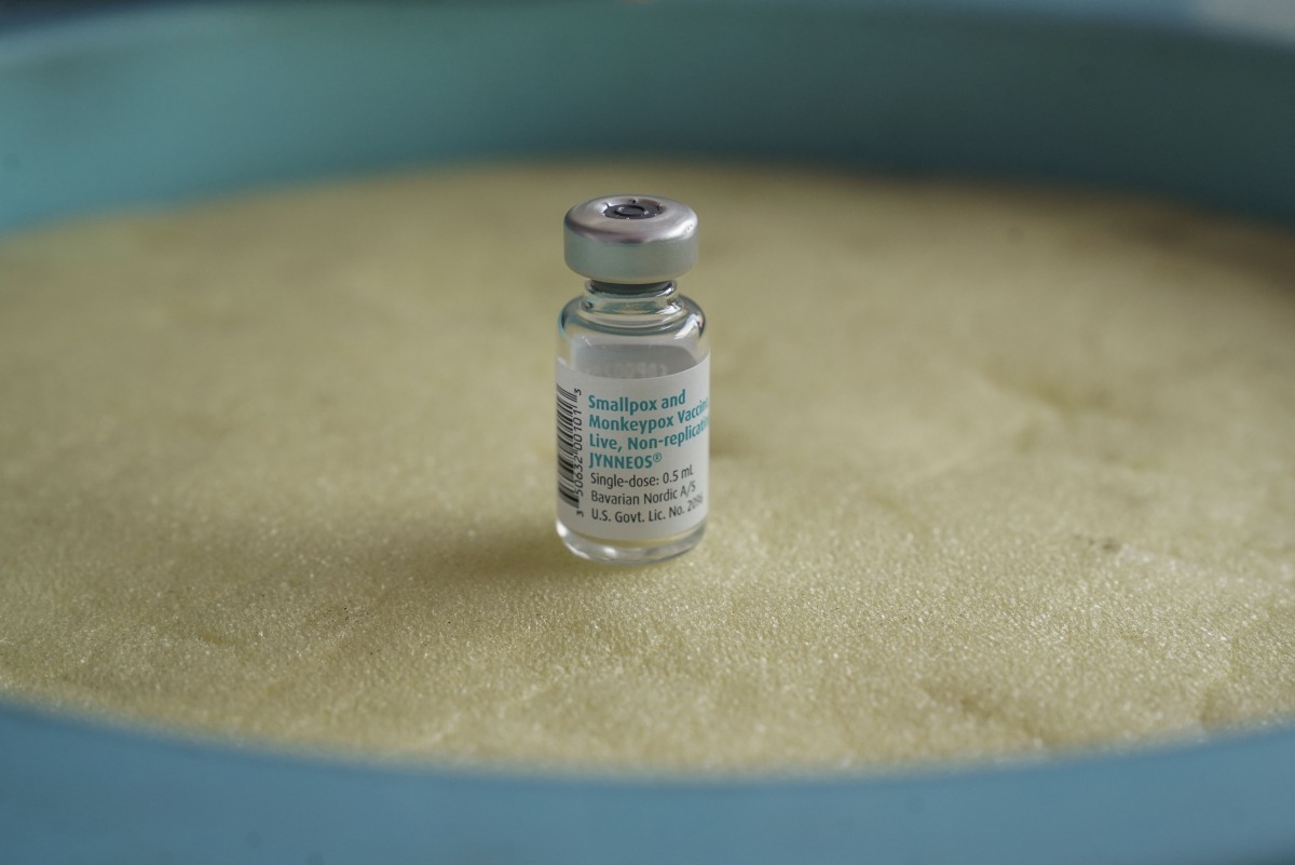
Which object is bigger overall: the silver metal cap at <630, 239> or the vaccine vial at <630, 384>? The vaccine vial.
Planning a pinch grasp on the vaccine vial at <630, 384>: how wide is it? Approximately 0.6 inches.
Tell me how long the barcode at <569, 448> is, end to end. Approximately 0.5 inches.
Can you estimate how far the silver metal cap at <630, 239> is from the vial neck at <630, 298>? Approximately 0.4 inches.
Estimate how far the barcode at <569, 448> lies from the vial label at <634, 453> in the physical scene. Approximately 0.3 inches.
